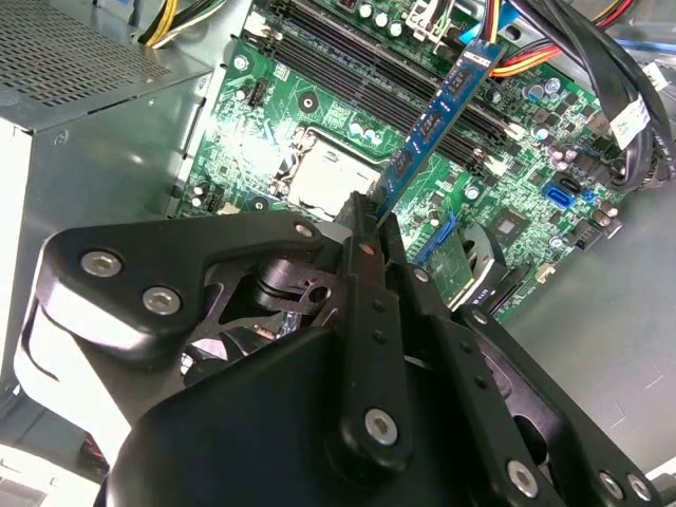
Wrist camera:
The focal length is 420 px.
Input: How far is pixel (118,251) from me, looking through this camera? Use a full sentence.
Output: Relative to the camera, pixel (118,251) sits at a depth of 77 mm.
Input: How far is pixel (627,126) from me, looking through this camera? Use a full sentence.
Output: Relative to the camera, pixel (627,126) sits at a depth of 165 mm.
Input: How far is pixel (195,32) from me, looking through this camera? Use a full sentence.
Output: Relative to the camera, pixel (195,32) sits at a depth of 239 mm.
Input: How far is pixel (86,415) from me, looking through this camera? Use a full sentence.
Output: Relative to the camera, pixel (86,415) sits at a depth of 73 mm.
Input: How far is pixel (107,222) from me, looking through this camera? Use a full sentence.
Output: Relative to the camera, pixel (107,222) sits at a depth of 205 mm.
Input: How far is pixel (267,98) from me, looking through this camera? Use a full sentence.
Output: Relative to the camera, pixel (267,98) sits at a depth of 245 mm.
